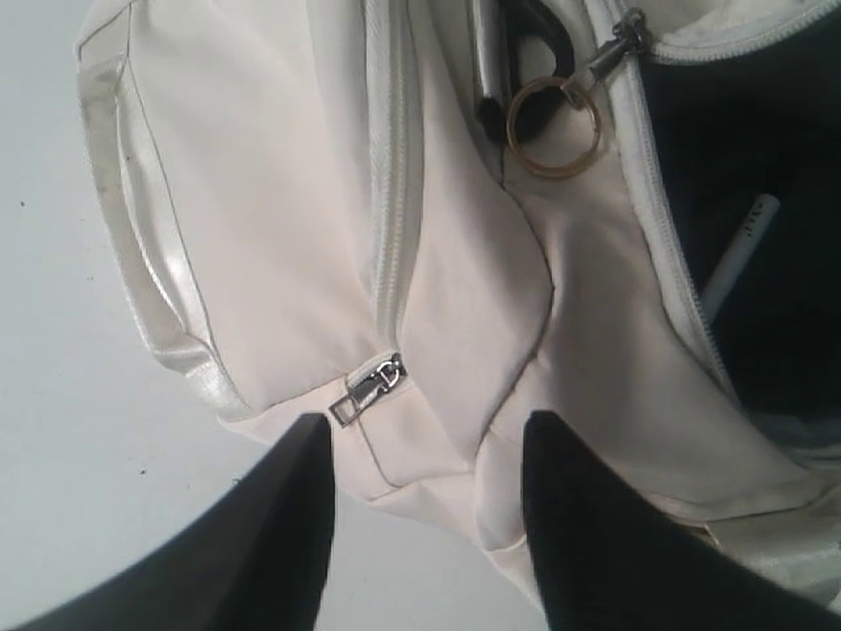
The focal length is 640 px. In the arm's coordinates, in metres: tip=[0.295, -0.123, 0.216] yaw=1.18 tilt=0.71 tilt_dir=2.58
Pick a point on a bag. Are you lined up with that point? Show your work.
Bag: pixel (334, 249)
Spot straight below the gripper: (367, 490)
Gap right in the image: about -0.018 m
Gap up in the image: about 0.092 m
Image right, in the arm's axes = (cos(yaw), sin(yaw)) = (cos(1.18), sin(1.18)) = (0.381, 0.925)
Image up, in the arm's axes = (-sin(yaw), cos(yaw)) = (-0.925, 0.381)
Move = gap right * image right + gap up * image up = -0.018 * (0.381, 0.925) + 0.092 * (-0.925, 0.381) = (-0.092, 0.018) m
Target = tip + move = (0.295, -0.123) + (-0.092, 0.018) = (0.203, -0.105) m
Distance to move = sqrt((-0.092)^2 + 0.018^2) = 0.094 m
Lined up (within 0.02 m)? 0.094 >= 0.02, so no
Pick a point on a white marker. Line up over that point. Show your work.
White marker: pixel (745, 242)
Spot straight below the gripper: (367, 490)
Gap right in the image: about 0.204 m
Gap up in the image: about 0.130 m
Image right, in the arm's axes = (cos(yaw), sin(yaw)) = (cos(1.18), sin(1.18)) = (0.381, 0.925)
Image up, in the arm's axes = (-sin(yaw), cos(yaw)) = (-0.925, 0.381)
Move = gap right * image right + gap up * image up = 0.204 * (0.381, 0.925) + 0.130 * (-0.925, 0.381) = (-0.043, 0.238) m
Target = tip + move = (0.295, -0.123) + (-0.043, 0.238) = (0.252, 0.115) m
Distance to move = sqrt((-0.043)^2 + 0.238^2) = 0.242 m
Lined up to begin with (within 0.02 m)? 0.242 >= 0.02, so no
